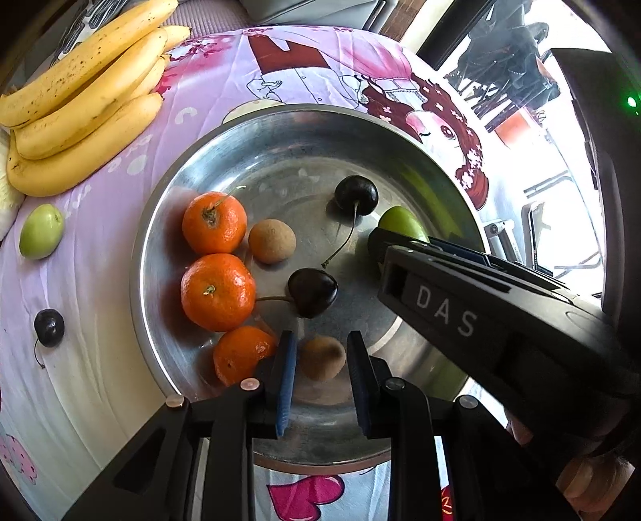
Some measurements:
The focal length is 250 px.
With axes x right, y down, z forward, give the vector in cm that goes from the camera to the dark cherry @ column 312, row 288. [-0.4, 0.7, 13.2]
